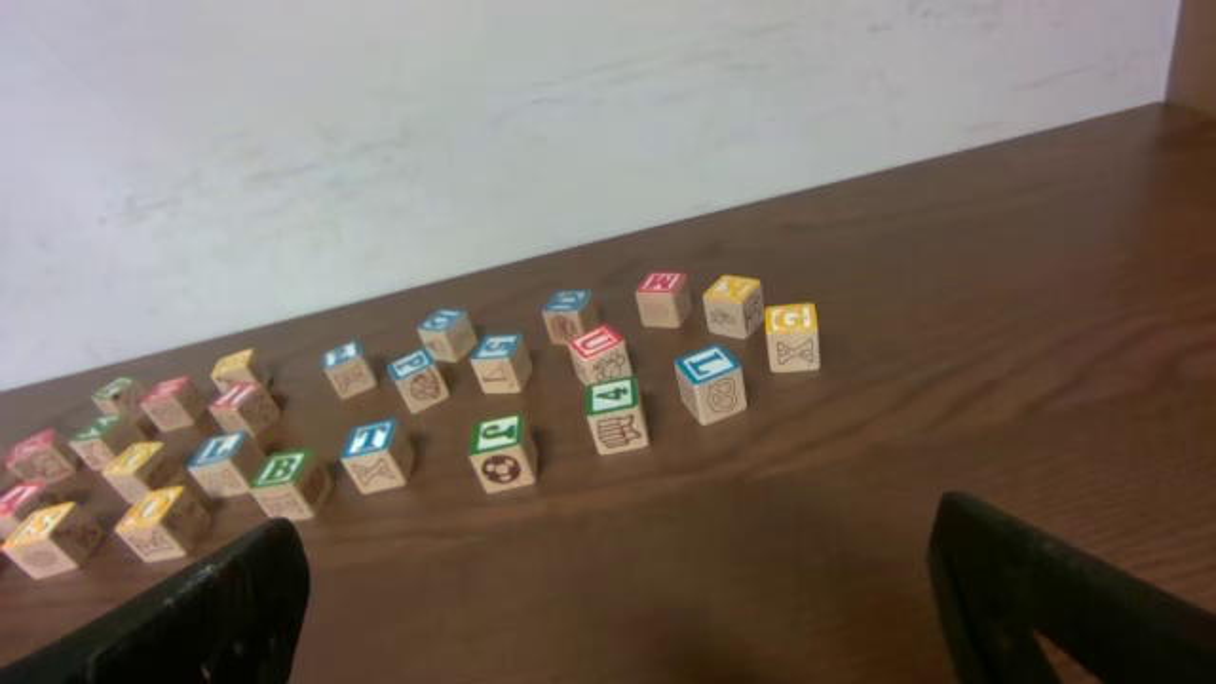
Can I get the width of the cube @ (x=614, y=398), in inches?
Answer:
1.1 in.
